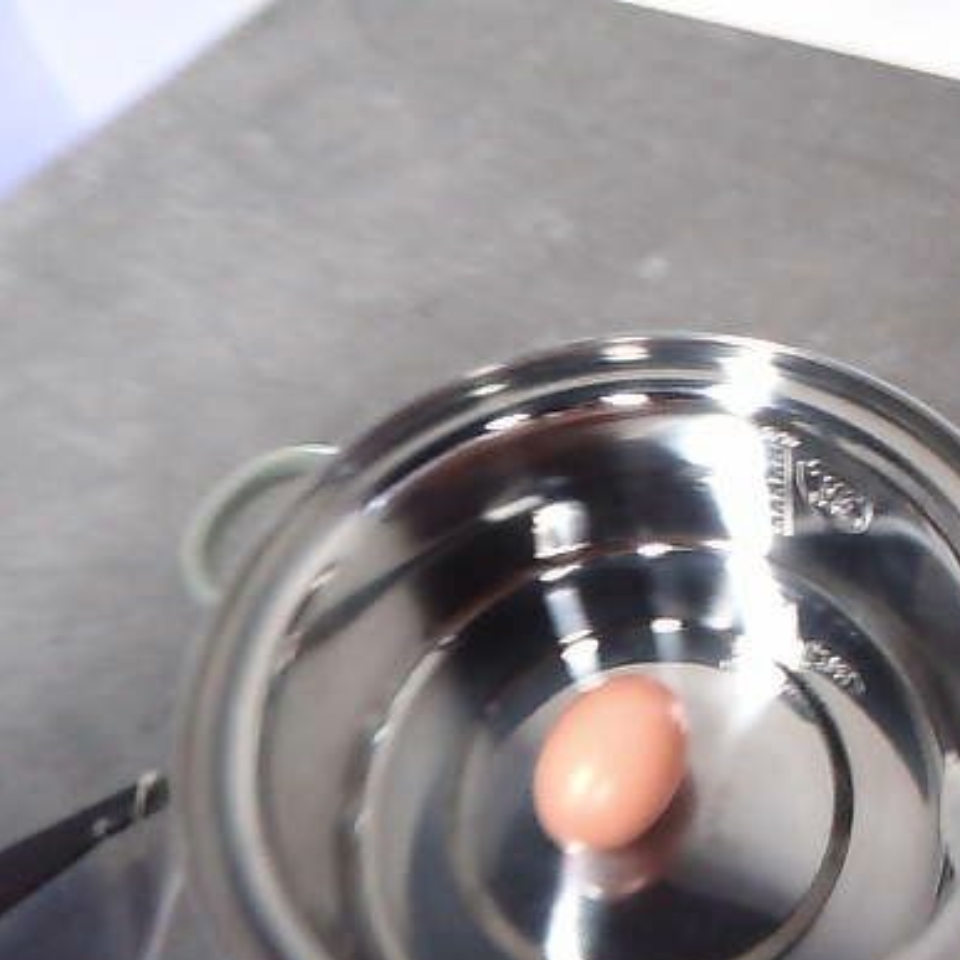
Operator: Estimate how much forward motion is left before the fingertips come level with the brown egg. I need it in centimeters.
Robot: 17.6
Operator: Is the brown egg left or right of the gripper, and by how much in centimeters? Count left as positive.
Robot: -1.2
